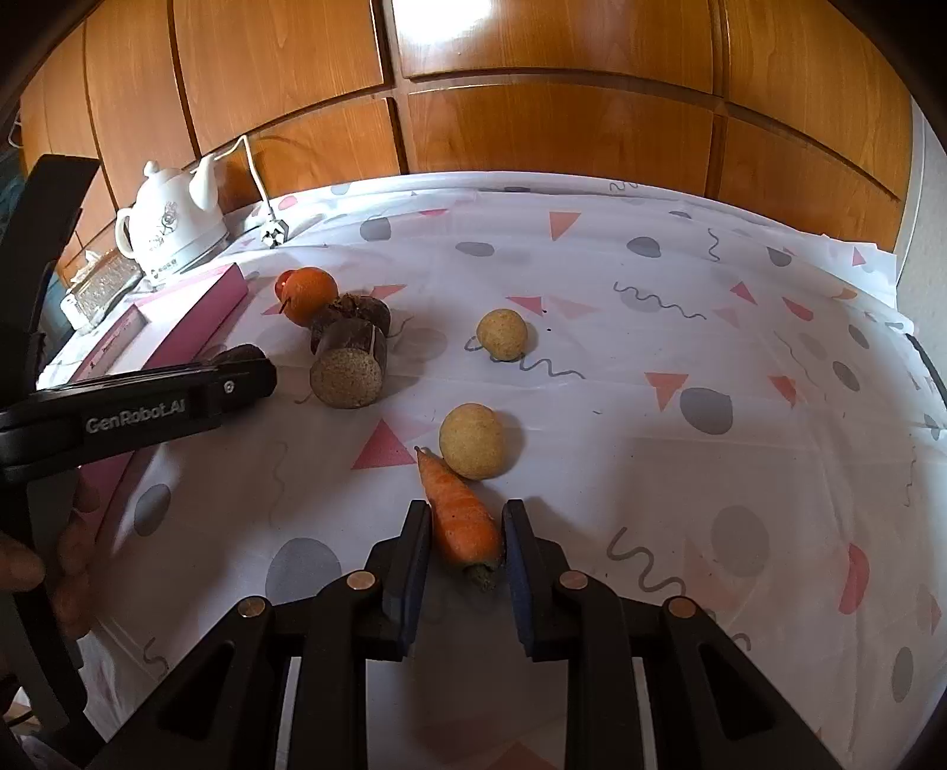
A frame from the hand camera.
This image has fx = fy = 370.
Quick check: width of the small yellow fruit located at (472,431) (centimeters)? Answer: Maybe 2.4 cm.
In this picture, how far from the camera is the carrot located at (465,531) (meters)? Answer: The depth is 0.109 m.
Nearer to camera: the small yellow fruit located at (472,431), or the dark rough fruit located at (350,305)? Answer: Going with the small yellow fruit.
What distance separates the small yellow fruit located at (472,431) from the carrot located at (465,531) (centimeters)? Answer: Around 3.8 cm.
